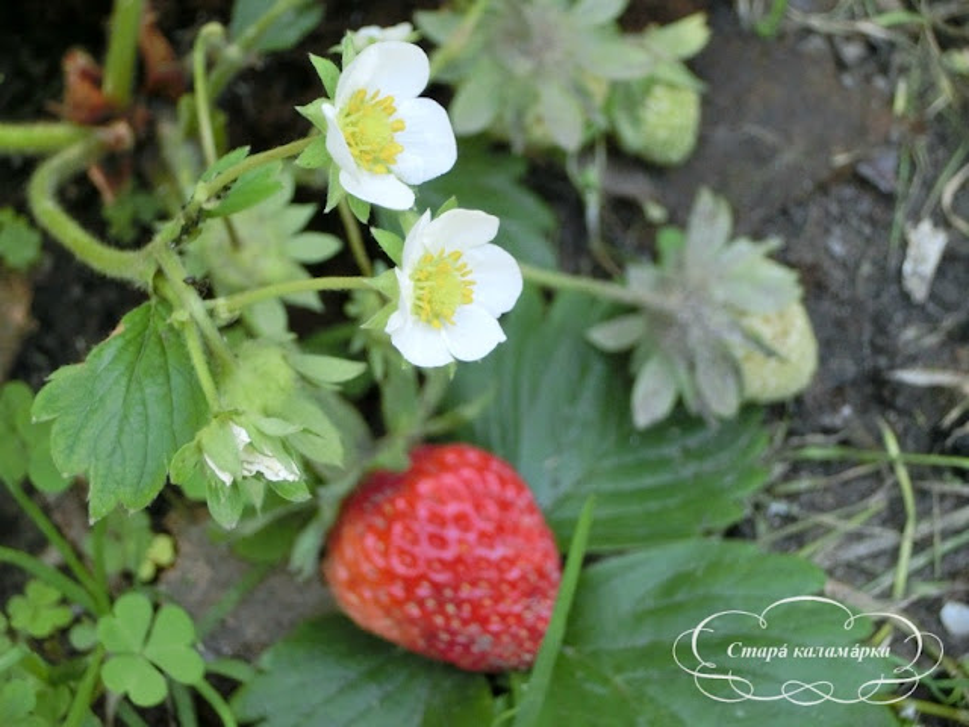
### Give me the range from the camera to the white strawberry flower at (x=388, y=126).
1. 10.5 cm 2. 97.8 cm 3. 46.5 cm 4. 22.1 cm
4. 22.1 cm

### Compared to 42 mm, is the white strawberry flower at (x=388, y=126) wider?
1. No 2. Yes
1. No

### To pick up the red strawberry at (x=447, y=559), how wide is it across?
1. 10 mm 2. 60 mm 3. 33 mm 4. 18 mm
3. 33 mm

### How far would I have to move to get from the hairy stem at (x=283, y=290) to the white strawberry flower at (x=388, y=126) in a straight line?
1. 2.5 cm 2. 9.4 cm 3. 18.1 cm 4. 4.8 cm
1. 2.5 cm

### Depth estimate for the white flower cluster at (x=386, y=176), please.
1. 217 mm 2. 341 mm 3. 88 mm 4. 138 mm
1. 217 mm

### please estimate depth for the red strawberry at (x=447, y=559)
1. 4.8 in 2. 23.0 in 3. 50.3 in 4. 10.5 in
4. 10.5 in

